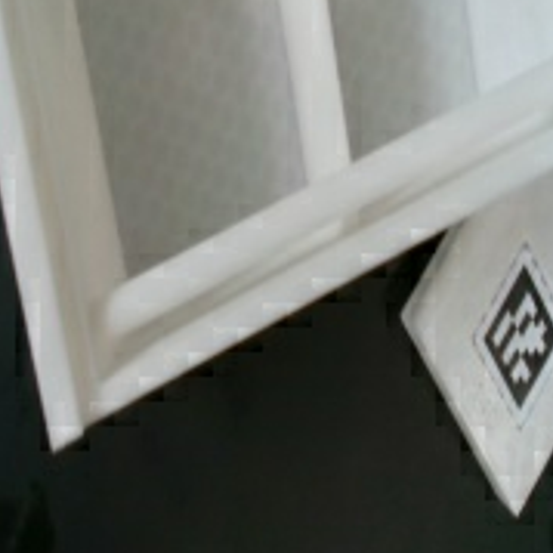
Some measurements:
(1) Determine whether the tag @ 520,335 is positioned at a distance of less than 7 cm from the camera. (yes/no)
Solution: No.
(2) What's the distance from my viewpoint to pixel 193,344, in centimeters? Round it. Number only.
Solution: 10
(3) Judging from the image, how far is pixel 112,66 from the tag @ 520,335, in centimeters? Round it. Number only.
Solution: 14
